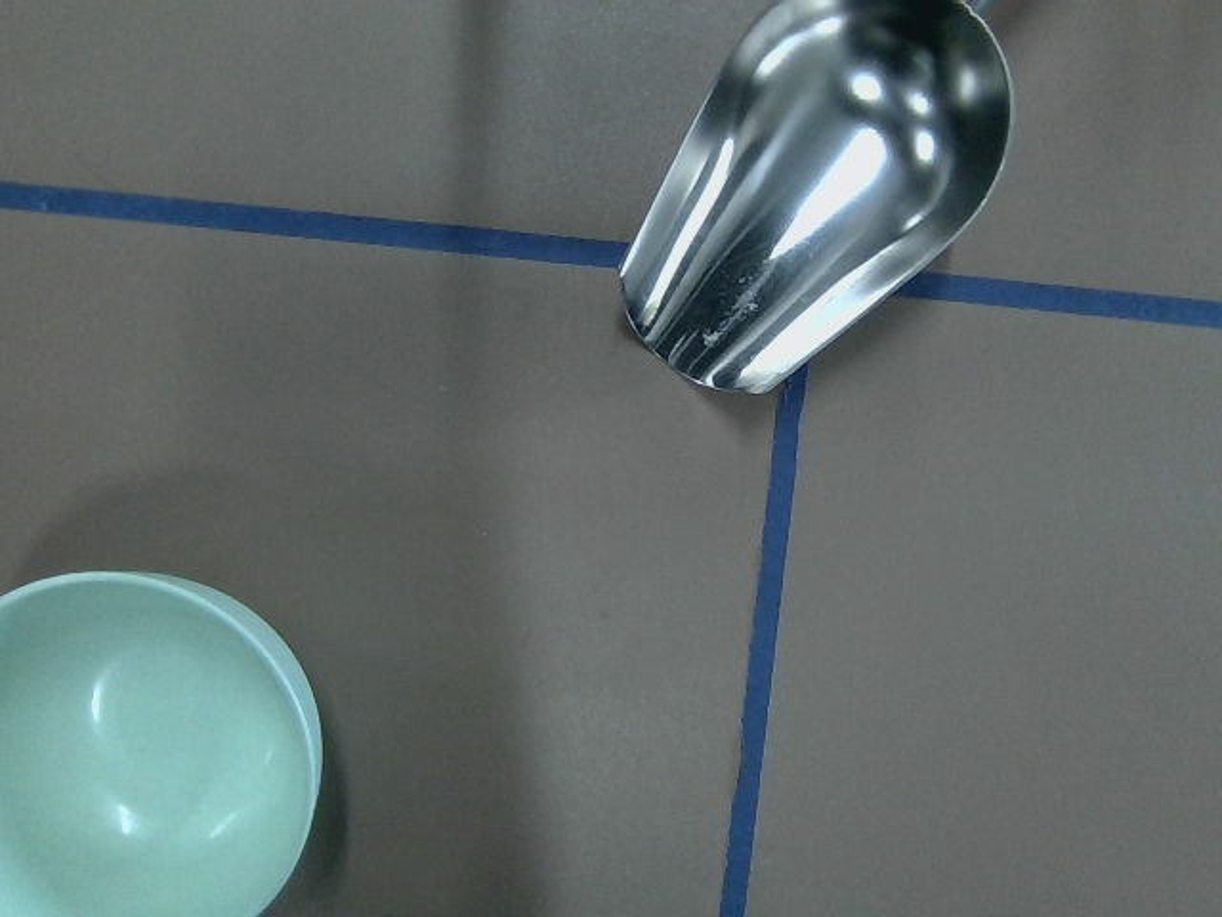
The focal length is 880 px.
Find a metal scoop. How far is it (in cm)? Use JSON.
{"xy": [842, 151], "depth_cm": 30.6}
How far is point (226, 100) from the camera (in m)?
0.328
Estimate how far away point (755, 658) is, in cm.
34.5
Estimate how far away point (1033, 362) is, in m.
0.334
